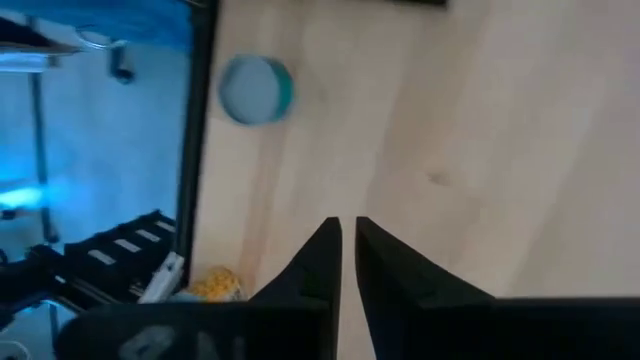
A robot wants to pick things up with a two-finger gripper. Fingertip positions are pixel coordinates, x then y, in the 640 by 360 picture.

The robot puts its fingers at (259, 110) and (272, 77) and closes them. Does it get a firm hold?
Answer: No

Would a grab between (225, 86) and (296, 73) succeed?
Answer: Yes

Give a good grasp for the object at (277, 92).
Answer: [[258, 46], [264, 133]]

